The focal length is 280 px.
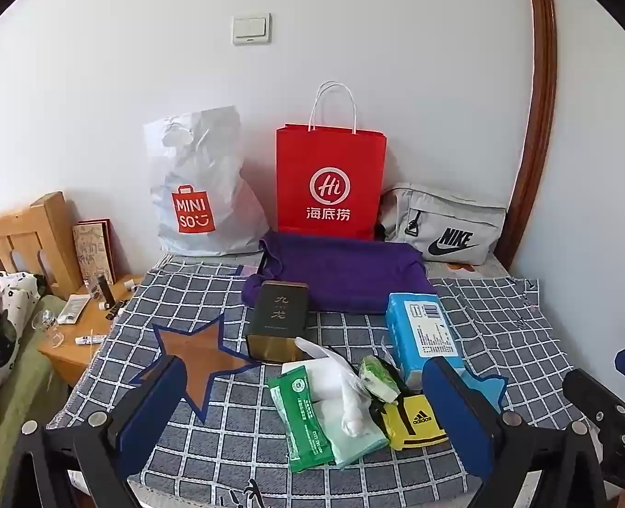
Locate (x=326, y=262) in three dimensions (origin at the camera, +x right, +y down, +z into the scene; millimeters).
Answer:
(31, 18, 619)

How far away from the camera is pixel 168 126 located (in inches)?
17.34

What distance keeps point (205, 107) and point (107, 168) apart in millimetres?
359

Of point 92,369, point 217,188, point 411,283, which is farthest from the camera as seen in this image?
point 411,283

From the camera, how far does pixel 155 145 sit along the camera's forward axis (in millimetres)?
474

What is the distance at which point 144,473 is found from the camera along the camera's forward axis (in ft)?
0.707

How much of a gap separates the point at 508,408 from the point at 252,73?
0.835 metres

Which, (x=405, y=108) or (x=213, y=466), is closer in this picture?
(x=213, y=466)

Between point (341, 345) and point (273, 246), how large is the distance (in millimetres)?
277

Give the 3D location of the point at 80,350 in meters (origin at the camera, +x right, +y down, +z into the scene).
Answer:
(-0.610, 0.238, 0.525)

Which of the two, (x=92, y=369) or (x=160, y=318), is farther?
(x=160, y=318)

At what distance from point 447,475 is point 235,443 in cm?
27.0

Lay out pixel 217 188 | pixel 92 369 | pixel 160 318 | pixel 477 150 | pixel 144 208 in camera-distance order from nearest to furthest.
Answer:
pixel 92 369 → pixel 160 318 → pixel 217 188 → pixel 477 150 → pixel 144 208

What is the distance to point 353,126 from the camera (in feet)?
2.095

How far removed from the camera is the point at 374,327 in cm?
46.8

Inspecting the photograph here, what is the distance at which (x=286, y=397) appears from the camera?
0.310 m

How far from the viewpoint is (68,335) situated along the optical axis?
55.1cm

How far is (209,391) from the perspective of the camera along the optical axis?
1.099 ft

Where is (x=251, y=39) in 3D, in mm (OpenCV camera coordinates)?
(-135, -508, 513)

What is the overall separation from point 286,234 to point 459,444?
602mm

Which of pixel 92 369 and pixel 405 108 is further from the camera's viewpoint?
pixel 405 108

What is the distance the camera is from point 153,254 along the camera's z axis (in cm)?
79.9

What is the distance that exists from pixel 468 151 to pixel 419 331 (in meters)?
0.565
